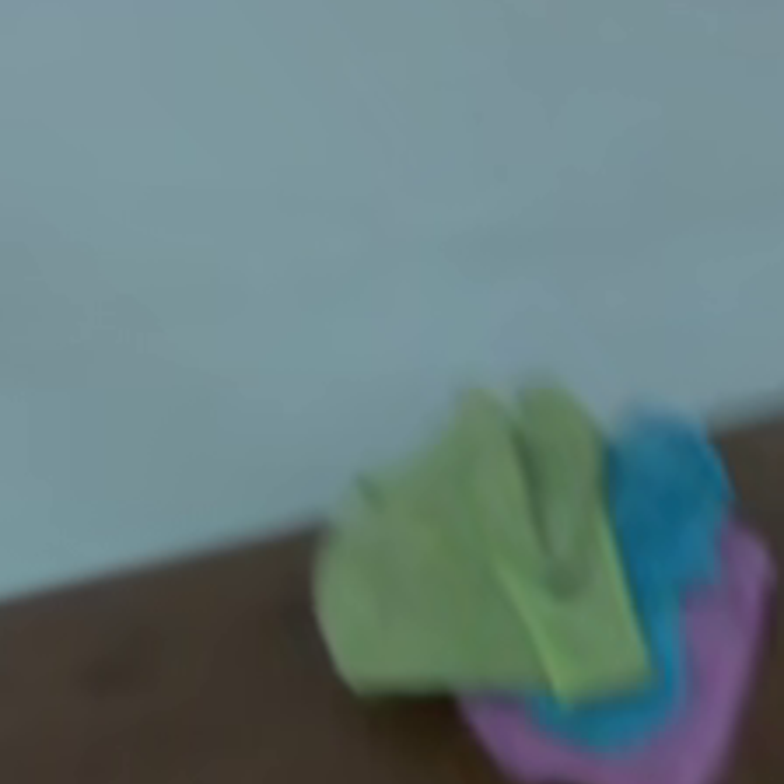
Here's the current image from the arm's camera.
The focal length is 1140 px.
The green cloth located at (477,603) has a depth from the camera of 18 inches.
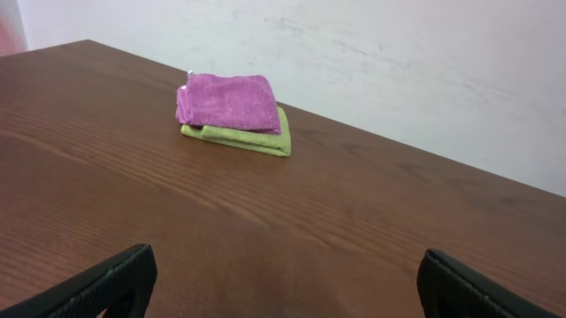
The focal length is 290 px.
The purple cloth has a depth from the camera of 17 inches.
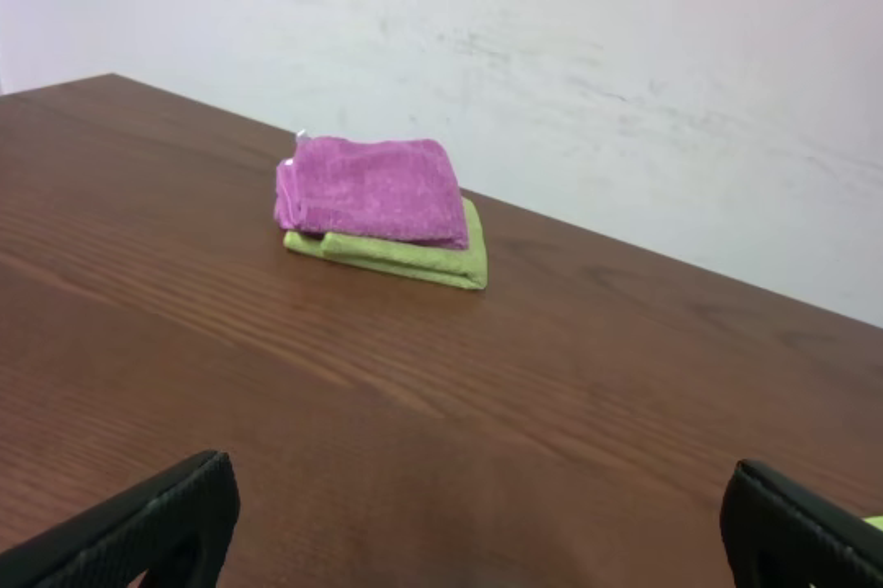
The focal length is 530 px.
The green towel located at (445,267) has a depth from the camera of 17 inches.
